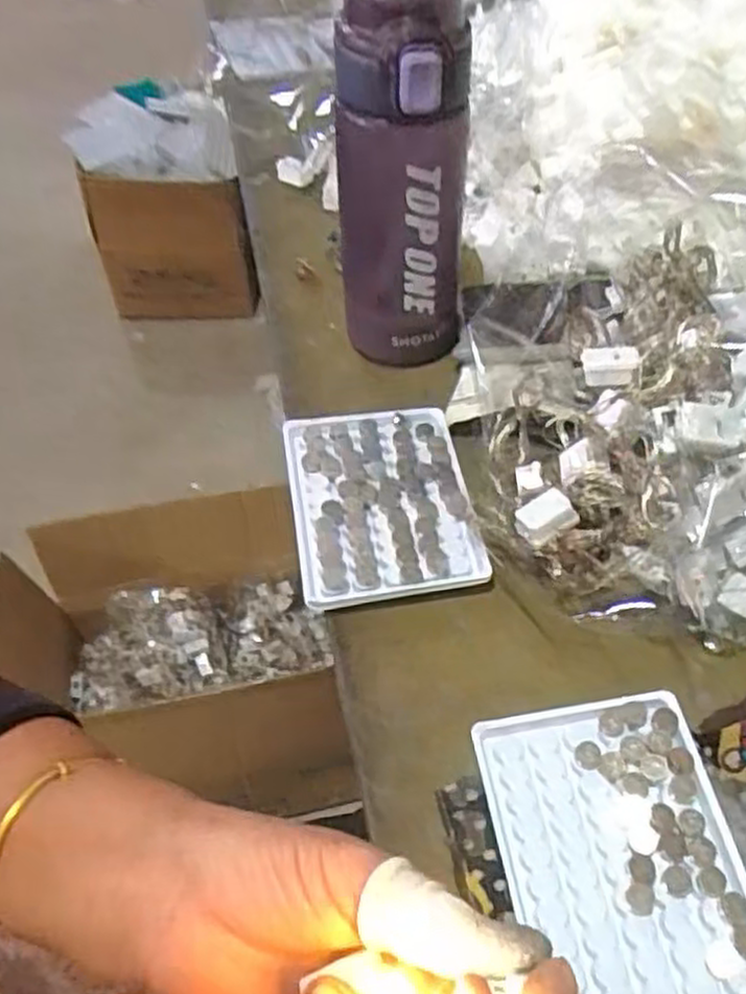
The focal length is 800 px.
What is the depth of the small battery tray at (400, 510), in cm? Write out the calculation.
Opposite edges: (373, 412), (403, 599)
Real size ≈ 10.3 cm
Size in pixels = √((403 - 373)² + (599 - 412)²) = 189 px
Depth = focal length × real size / size in pixels = 800 × 10.3 / 189 = 43.6 cm
